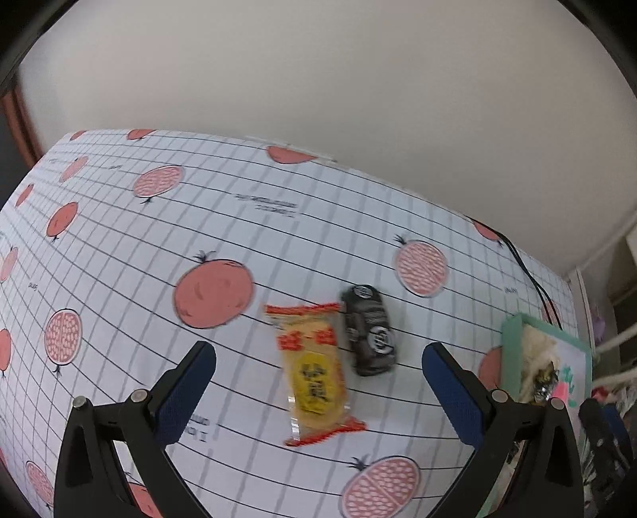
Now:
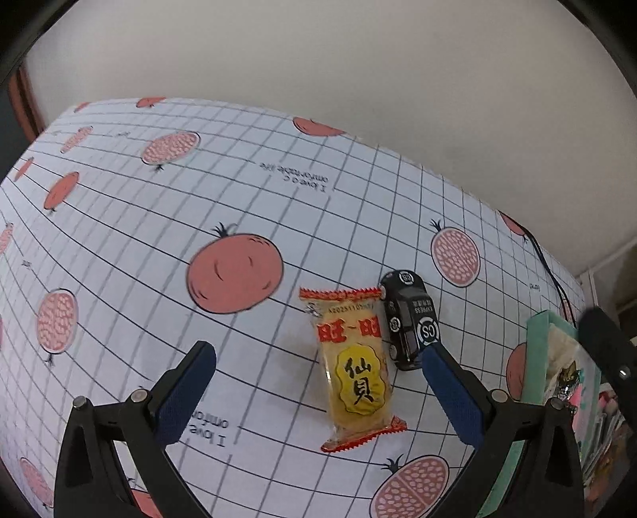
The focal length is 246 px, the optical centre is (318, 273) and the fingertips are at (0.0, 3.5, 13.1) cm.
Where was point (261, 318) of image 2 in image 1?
[235, 331]
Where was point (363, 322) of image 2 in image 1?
[318, 333]
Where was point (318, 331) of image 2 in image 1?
[279, 341]
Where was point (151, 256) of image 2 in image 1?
[143, 280]
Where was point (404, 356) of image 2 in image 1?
[360, 362]
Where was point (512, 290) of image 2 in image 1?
[484, 295]
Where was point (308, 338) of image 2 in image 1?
[273, 347]
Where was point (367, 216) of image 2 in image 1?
[332, 237]
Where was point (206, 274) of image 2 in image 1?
[189, 295]
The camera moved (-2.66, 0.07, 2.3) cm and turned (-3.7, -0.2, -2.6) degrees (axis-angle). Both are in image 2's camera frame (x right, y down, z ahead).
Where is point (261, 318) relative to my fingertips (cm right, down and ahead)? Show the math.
In image 1: (235, 331)
Lens distortion: too large to triangulate
Estimated depth ≈ 15.1 cm
Right of the camera ≈ -3.6 cm
Down from the camera ≈ 2.9 cm
Offset = (right, down, depth) - fingertips = (-3.6, 2.9, 15.1) - (0.0, 3.5, 13.1) = (-3.6, -0.6, 2.0) cm
Between the fingers? no
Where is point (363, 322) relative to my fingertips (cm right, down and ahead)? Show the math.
In image 1: (318, 333)
Lens distortion: small
With the camera's turn undone = (318, 333) rotated by (3.7, 0.2, 2.6) degrees = (317, 316)
Shift in x = 317 - 363 = -46 px
Pixels from centre = 317 - 318 = -1 px
Depth = (focal length · move right - pixels from centre · move ahead) / shift = (246 · (-2.66) - (-1) · 2.3) / (-46) = (-654.36 - (-2.3)) / (-46) = -652.06 / (-46) = 14.2 cm
Right of the camera = (x - centre x) · depth / focal length = (363 - 318) · 14.2 / 246 = 2.6 cm
Down from the camera = (y - centre y) · depth / focal length = (322 - 273) · 14.2 / 246 = 2.8 cm
Offset = (right, down, depth) - fingertips = (2.6, 2.8, 14.2) - (0.0, 3.5, 13.1) = (2.6, -0.7, 1.1) cm
Between the fingers? maybe
